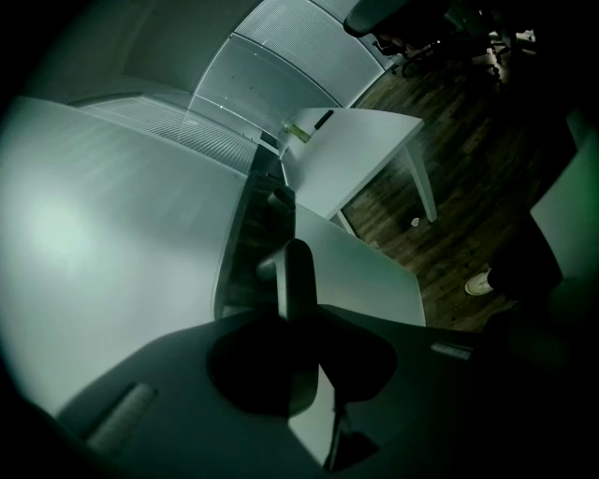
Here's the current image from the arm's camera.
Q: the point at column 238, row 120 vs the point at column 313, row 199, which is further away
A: the point at column 238, row 120
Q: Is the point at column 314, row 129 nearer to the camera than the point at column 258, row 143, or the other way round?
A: the point at column 314, row 129
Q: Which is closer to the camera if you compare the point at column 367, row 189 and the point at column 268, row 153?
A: the point at column 268, row 153
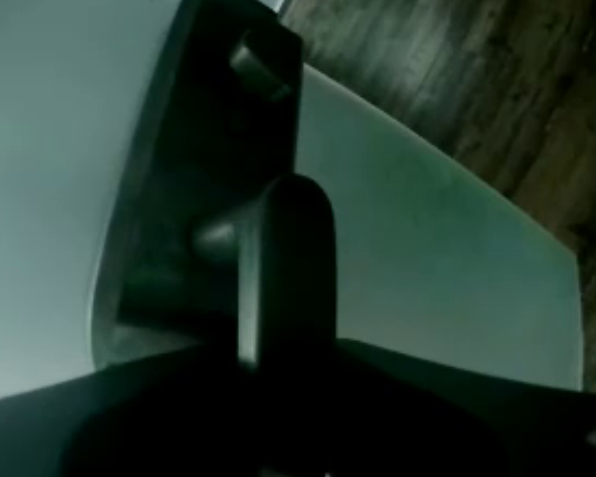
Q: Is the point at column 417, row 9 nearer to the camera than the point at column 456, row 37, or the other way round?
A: the point at column 456, row 37
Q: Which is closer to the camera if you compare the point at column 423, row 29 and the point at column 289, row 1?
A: the point at column 423, row 29
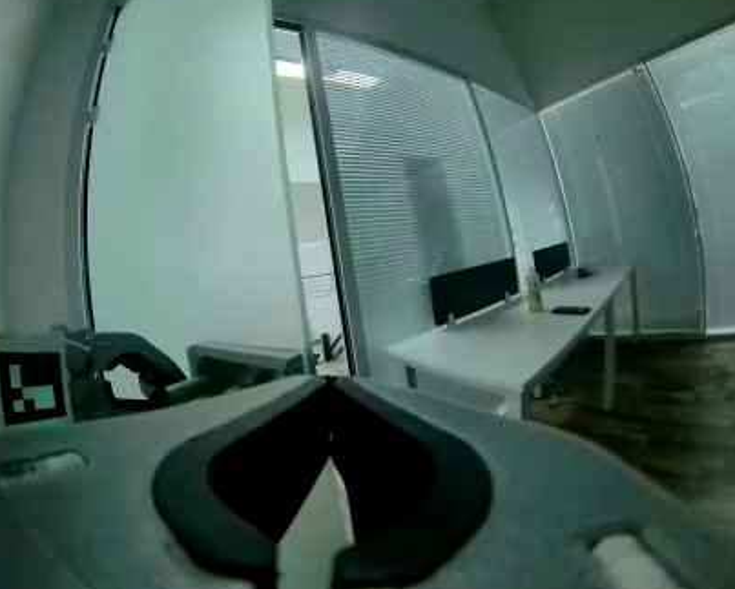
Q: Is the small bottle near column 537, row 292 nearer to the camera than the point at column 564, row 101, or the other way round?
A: the small bottle near column 537, row 292
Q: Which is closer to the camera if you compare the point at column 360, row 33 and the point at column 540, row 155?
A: the point at column 360, row 33
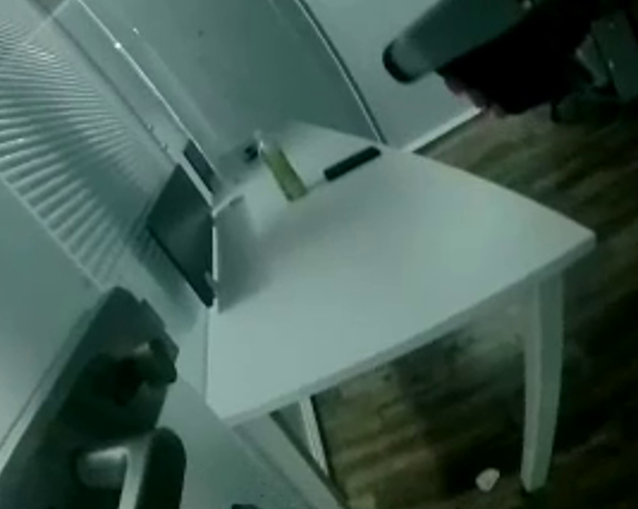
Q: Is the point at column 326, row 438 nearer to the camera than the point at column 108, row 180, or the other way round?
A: the point at column 108, row 180
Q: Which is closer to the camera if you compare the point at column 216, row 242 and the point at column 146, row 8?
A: the point at column 216, row 242
